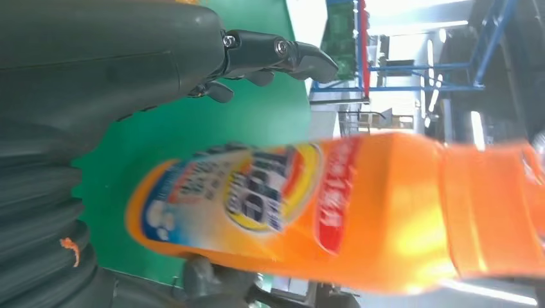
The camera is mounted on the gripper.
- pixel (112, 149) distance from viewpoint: 0.321 m
